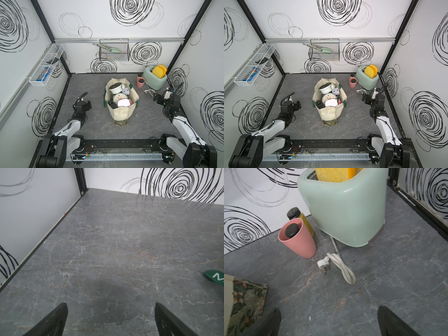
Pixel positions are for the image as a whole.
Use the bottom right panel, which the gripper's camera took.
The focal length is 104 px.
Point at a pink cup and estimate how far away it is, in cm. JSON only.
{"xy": [298, 240], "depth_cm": 26.7}
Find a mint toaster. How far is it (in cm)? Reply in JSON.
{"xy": [347, 212], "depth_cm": 20.7}
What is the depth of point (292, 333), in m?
0.24
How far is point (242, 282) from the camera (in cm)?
28.5
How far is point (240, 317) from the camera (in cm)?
24.0
